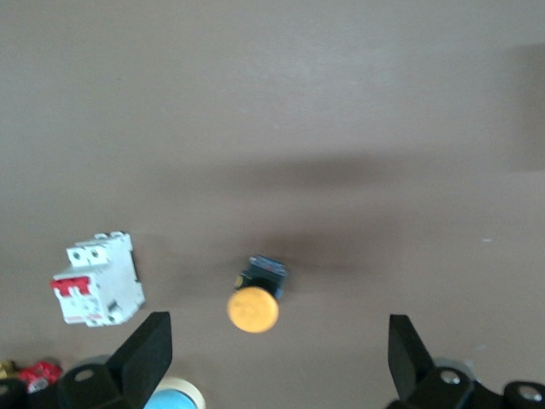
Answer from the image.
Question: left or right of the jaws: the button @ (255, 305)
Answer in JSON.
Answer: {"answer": "left"}

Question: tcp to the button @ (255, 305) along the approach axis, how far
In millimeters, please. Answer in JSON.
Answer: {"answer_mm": 127}

